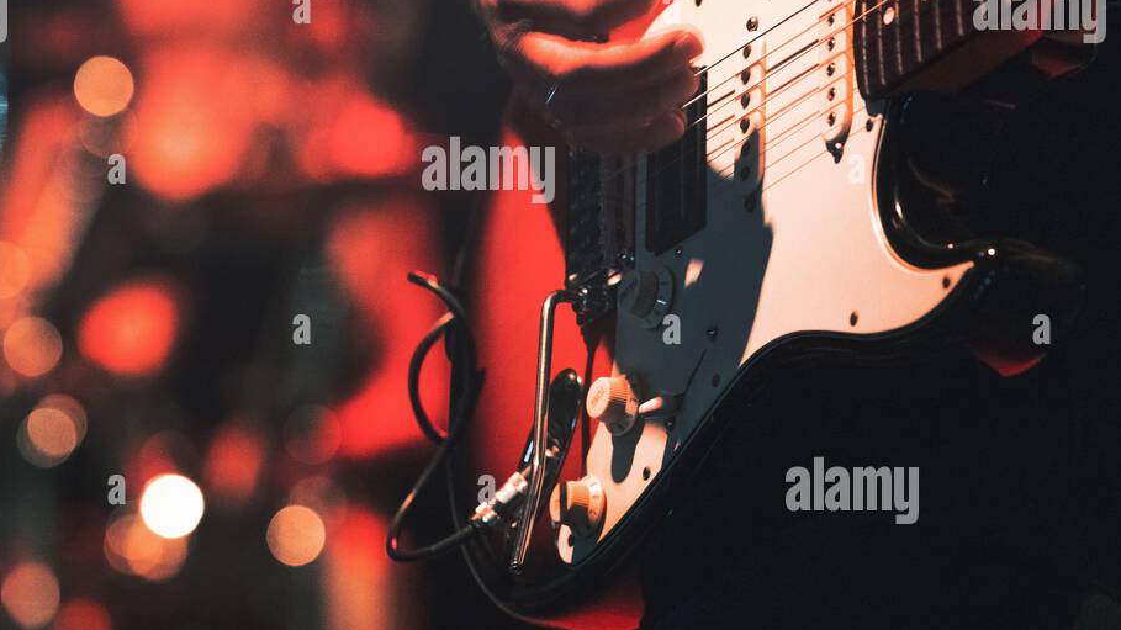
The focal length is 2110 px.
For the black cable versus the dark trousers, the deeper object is the black cable.
